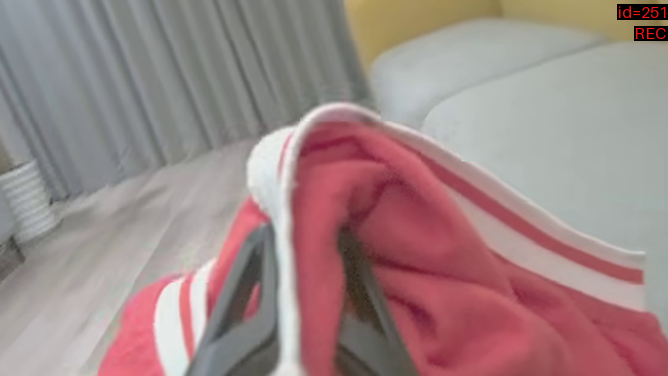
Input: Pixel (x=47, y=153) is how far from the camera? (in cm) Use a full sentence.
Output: The estimated depth of pixel (x=47, y=153) from the camera is 378 centimetres.
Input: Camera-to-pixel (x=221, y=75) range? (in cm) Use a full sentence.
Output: From where the picture was taken, pixel (x=221, y=75) is about 369 centimetres away.
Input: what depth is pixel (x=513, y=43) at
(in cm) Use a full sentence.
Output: Pixel (x=513, y=43) appears at a camera distance of 181 centimetres.
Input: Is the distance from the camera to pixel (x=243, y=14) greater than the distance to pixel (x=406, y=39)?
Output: yep
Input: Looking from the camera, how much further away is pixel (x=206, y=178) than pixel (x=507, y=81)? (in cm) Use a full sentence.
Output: The depth offset of pixel (x=206, y=178) relative to pixel (x=507, y=81) is 175 centimetres.
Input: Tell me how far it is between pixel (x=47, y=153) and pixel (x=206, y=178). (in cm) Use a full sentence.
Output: The distance of pixel (x=47, y=153) from pixel (x=206, y=178) is about 132 centimetres.
